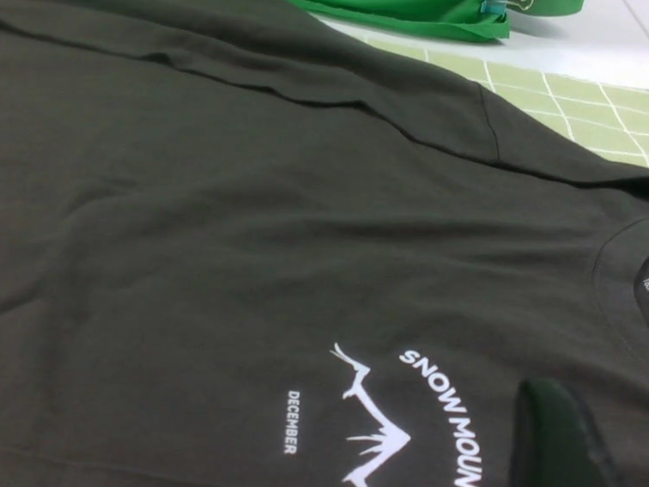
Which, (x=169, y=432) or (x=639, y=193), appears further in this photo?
(x=639, y=193)

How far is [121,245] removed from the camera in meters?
0.36

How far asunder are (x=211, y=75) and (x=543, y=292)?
0.26 meters

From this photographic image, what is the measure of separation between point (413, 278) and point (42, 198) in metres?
0.18

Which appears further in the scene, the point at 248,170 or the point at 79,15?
the point at 79,15

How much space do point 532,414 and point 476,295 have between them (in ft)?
0.93

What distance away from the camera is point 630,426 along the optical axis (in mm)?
326

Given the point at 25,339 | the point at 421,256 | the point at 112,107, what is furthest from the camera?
the point at 112,107

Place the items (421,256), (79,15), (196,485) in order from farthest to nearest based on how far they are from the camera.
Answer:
(79,15), (421,256), (196,485)

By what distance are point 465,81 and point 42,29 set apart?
28.4cm

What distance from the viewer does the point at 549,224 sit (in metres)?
0.44

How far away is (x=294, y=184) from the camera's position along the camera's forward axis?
42.2 centimetres

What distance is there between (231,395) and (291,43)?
1.038 ft

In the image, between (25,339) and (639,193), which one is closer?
(25,339)

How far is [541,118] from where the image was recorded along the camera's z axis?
560mm

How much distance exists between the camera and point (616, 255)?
1.402 feet

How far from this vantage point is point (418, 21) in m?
0.66

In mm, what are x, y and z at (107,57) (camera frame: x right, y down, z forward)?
(-137, -118, 501)

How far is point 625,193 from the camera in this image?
19.28 inches

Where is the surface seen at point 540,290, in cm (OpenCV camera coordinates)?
(10.9, 2.4, 39.0)

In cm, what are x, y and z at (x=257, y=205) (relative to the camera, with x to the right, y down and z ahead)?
(-3.4, -1.9, 40.1)

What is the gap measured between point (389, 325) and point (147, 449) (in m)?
0.12

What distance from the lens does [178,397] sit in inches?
11.57
